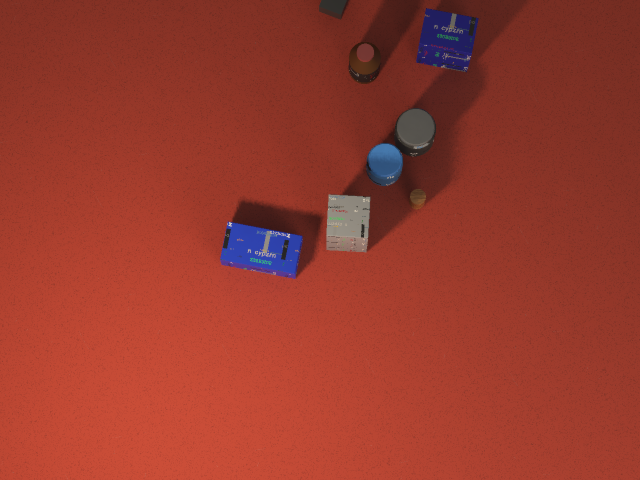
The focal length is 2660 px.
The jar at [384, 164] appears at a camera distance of 4.6 m.
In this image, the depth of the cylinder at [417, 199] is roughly 4.7 m.
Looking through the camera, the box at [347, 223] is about 4.5 m away.
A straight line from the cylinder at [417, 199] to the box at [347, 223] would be 0.2 m long.
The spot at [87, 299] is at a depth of 4.7 m.
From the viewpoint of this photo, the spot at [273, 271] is 4.6 m away.
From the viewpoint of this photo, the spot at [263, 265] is 4.6 m away.
